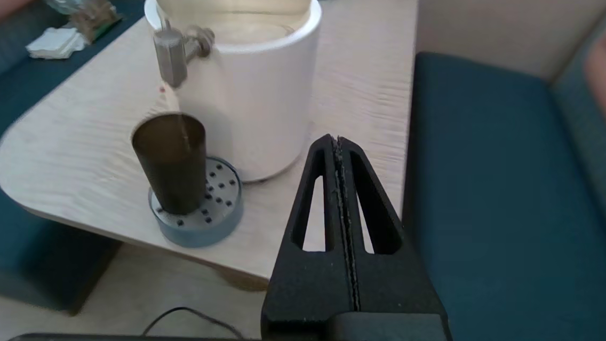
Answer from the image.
Seen from the camera, the dark blue seat at (494, 194) lies at a depth of 94.8 cm.
For the point at (423, 244) versus the tap at (170, 62), the deeper object is the point at (423, 244).
In camera coordinates, the cup at (172, 164) has a depth of 35.5 cm.
In this image, the depth of the point at (564, 90) is roughly 122.9 cm.
Measured point to point, the dark blue seat at (494, 194) and the cup at (172, 164) are 89.4 cm apart.
Judging by eye, the point at (129, 140) is 56.7 cm from the camera.
